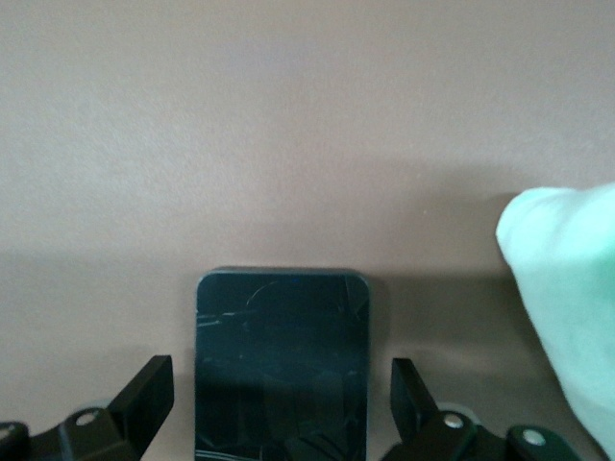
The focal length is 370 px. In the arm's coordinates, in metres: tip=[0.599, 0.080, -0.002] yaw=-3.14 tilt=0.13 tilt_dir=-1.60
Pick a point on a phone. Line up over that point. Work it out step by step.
Phone: pixel (282, 360)
Spot straight below the gripper: (285, 367)
Gap right in the image ≈ 0.000 m
Gap up in the image ≈ 0.007 m
Image right, in the arm's axes = (cos(yaw), sin(yaw)) = (cos(-3.14), sin(-3.14)) = (-1.000, -0.002)
Image up, in the arm's axes = (-sin(yaw), cos(yaw)) = (0.002, -1.000)
Move = gap right * image right + gap up * image up = 0.000 * (-1.000, -0.002) + 0.007 * (0.002, -1.000) = (0.000, -0.007) m
New position = tip + move = (0.599, 0.080) + (0.000, -0.007) = (0.599, 0.073) m
Length of the move = sqrt(0.000^2 + (-0.007)^2) = 0.007 m
Lined up before the move (within 0.02 m)? 0.007 < 0.02, so yes
